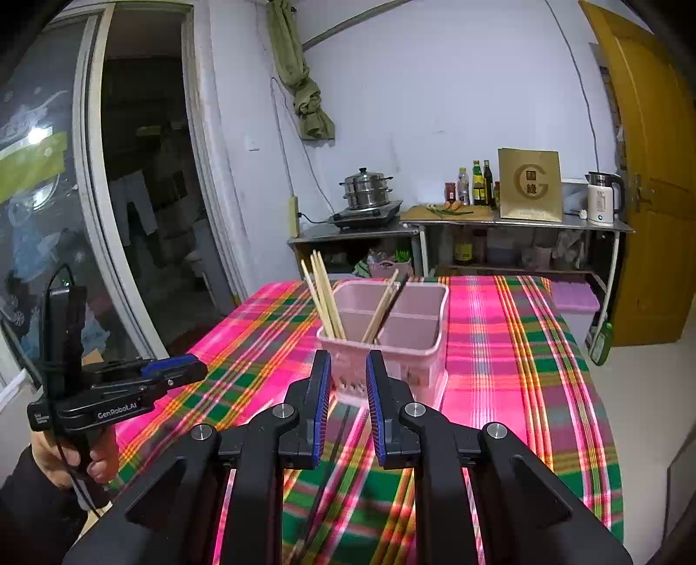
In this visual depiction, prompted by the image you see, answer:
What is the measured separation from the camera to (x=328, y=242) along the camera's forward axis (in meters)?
1.571

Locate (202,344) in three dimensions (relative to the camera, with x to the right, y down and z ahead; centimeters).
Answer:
(-33.8, 12.5, 56.1)

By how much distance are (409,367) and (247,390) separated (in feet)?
0.914

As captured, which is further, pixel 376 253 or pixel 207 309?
pixel 207 309

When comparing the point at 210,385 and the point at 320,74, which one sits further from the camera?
the point at 320,74

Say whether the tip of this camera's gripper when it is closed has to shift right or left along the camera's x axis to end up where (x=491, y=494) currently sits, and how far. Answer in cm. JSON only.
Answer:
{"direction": "right", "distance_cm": 3.8}

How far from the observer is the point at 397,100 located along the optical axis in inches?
50.68

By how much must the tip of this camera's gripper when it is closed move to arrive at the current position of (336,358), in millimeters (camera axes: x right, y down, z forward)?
(-13, 46, 192)

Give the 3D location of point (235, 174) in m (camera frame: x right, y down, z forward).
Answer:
(-0.536, -0.570, 1.132)

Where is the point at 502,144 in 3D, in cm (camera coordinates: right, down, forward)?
(87.8, -82.9, 114.5)

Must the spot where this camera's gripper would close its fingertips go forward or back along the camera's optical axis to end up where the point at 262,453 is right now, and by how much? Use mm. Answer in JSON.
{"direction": "back", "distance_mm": 70}

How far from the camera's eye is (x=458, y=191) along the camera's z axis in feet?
4.522

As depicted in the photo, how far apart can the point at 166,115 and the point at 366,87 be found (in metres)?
2.216

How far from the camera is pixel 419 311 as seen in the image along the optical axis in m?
0.339

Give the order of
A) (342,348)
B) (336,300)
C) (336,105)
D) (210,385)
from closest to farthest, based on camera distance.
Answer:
1. (342,348)
2. (336,300)
3. (210,385)
4. (336,105)

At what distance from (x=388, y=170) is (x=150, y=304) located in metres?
2.776

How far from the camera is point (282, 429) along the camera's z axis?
0.071 meters

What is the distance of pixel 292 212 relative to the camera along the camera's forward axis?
1443mm

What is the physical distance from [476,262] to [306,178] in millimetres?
1142

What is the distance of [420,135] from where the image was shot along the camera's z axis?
1.339 meters

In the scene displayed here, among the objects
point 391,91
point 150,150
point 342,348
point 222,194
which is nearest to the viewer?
point 342,348

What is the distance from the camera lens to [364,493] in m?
0.221

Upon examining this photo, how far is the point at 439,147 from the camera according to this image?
132.9 cm

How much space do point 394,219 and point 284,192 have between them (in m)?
0.630

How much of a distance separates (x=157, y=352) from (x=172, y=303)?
7.033 feet

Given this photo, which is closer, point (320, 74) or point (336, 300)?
point (336, 300)

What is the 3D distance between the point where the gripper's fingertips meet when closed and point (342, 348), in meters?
0.180
